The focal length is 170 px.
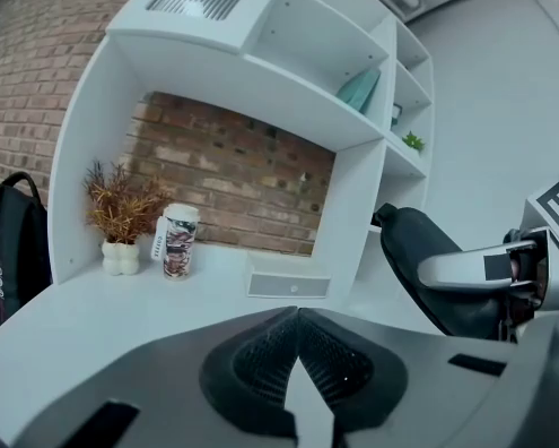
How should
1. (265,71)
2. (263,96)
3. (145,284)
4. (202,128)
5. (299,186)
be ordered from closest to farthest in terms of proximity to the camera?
(265,71)
(145,284)
(263,96)
(202,128)
(299,186)

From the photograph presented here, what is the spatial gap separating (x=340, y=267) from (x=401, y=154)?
1.286 ft

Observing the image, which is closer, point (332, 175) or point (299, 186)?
point (332, 175)

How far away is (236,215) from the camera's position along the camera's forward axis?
0.607m

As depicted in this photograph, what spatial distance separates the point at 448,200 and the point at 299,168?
66.5 cm

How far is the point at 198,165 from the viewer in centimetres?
53.3

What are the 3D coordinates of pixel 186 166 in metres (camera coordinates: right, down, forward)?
(-0.309, -0.188, 0.521)

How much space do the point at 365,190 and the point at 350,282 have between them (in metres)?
0.260

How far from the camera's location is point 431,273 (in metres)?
0.102

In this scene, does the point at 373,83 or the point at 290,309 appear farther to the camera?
the point at 373,83

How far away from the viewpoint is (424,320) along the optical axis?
0.402 meters

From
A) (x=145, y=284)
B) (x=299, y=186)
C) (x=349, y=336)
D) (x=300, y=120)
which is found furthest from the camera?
(x=299, y=186)

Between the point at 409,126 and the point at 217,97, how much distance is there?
759 millimetres

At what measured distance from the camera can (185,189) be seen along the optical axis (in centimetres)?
53.2

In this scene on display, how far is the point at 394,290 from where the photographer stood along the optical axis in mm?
535

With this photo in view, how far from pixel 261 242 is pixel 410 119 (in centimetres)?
84.2

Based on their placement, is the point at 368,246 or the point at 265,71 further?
the point at 368,246

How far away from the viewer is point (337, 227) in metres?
0.526

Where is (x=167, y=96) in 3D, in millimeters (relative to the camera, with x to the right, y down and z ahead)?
(-384, -424, 446)

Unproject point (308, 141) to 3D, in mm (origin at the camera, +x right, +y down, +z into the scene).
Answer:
(116, -336, 649)

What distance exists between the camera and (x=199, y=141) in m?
0.518

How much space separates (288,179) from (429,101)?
686 millimetres

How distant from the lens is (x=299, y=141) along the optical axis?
635mm
